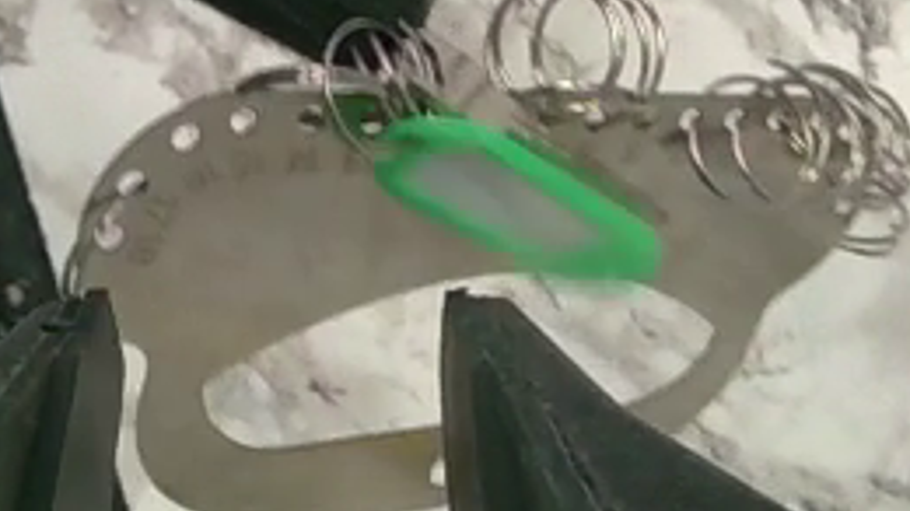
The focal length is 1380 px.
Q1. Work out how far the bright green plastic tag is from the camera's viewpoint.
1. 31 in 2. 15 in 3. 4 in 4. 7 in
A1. 4. 7 in

